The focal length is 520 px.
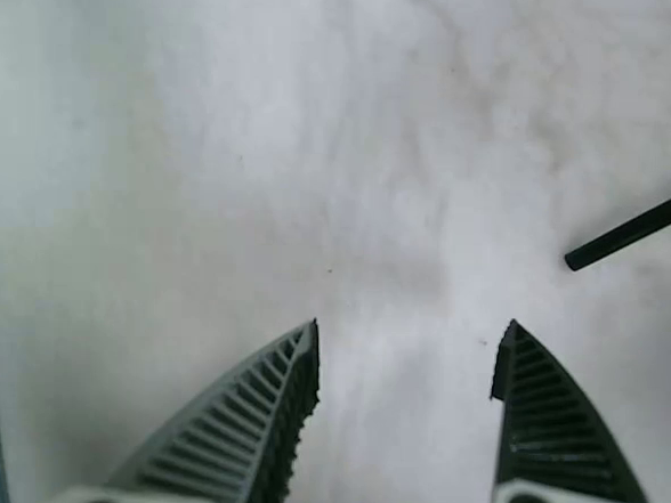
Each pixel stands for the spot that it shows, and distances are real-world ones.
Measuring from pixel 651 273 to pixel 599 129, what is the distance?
38 mm

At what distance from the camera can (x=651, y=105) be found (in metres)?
0.123

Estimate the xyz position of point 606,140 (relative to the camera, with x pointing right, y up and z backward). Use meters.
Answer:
(0.065, 0.027, -0.126)

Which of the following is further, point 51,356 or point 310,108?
point 51,356

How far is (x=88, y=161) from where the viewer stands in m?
0.146

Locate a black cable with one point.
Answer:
[637,229]

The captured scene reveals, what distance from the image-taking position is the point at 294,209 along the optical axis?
0.456ft

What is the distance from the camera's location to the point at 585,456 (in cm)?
8.7

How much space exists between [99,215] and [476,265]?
0.344ft

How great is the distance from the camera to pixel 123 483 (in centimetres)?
8.3

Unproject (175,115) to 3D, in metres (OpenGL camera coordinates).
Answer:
(-0.044, 0.037, -0.140)

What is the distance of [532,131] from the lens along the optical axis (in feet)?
0.419

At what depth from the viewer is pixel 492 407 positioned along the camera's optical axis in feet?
0.455

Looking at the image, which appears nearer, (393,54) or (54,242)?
(393,54)

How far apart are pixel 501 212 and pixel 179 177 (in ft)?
0.283

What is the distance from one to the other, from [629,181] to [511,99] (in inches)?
1.36

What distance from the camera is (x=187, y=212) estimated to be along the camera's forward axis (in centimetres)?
14.4
